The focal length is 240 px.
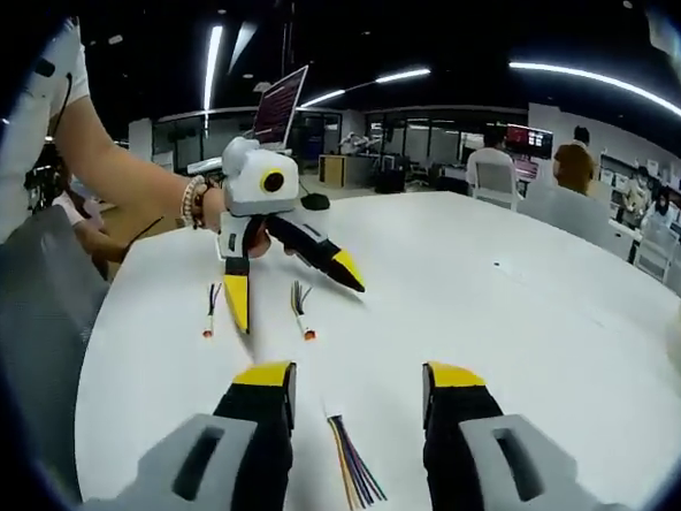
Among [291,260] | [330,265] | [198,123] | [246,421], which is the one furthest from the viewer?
[198,123]

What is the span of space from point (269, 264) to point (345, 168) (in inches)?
187.31

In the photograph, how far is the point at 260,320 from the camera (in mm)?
232

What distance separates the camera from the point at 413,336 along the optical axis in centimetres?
21.3

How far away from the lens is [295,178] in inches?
9.81

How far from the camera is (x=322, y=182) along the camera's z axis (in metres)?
5.091

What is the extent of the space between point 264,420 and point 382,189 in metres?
5.169

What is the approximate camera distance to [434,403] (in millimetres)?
76

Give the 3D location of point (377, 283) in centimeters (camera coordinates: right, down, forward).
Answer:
(4.7, 3.5, 29.9)

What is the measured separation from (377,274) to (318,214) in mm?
306

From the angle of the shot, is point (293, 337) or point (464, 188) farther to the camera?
point (464, 188)

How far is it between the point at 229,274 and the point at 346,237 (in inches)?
10.62

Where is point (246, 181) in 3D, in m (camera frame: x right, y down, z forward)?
(-0.094, -0.074, 0.221)

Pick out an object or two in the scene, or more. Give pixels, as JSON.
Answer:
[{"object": "grey chair", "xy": [23, 313]}, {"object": "coloured wires", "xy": [351, 474]}]

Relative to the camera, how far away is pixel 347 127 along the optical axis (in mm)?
5384

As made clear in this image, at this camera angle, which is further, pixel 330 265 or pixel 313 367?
pixel 330 265

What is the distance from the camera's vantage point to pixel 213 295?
266 millimetres

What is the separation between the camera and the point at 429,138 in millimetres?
4832
